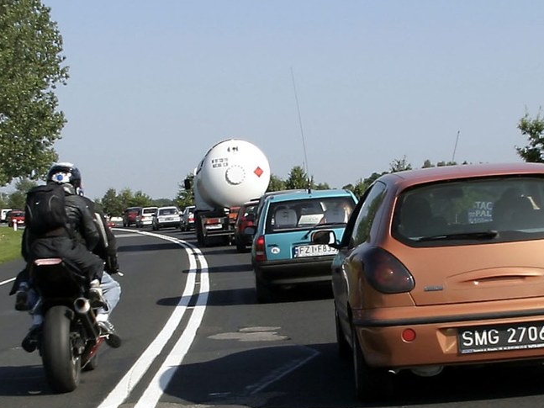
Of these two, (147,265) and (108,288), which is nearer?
(108,288)

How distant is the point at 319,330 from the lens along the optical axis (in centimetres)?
1315

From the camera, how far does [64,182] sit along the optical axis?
31.0 ft

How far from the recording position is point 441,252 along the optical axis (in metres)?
7.86

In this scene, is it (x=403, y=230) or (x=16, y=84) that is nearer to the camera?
(x=403, y=230)

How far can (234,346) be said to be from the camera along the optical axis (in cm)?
1197

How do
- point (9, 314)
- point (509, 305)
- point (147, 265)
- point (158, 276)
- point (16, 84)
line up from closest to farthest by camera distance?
1. point (509, 305)
2. point (9, 314)
3. point (158, 276)
4. point (147, 265)
5. point (16, 84)

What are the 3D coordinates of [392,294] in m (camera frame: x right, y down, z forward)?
(0.75, 0.57, 7.81)

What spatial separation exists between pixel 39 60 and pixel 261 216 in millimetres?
52736

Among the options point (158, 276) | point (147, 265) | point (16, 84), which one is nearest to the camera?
point (158, 276)

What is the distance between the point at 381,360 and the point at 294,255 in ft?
31.8

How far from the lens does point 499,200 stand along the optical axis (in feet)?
26.8

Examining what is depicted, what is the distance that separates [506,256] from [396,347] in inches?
35.6

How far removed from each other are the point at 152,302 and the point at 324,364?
8.43 metres

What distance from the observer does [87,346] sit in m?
9.90

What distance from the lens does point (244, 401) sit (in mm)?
8490

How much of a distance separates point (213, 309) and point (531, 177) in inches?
348

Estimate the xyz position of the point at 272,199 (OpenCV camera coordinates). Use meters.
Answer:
(0.01, -0.06, 18.80)

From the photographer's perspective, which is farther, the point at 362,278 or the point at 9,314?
the point at 9,314

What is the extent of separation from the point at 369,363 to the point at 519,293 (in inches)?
40.6

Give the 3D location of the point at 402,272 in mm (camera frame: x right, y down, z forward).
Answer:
(821, 435, 7835)

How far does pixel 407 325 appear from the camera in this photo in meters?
7.70

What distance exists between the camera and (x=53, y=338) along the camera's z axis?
8996 mm
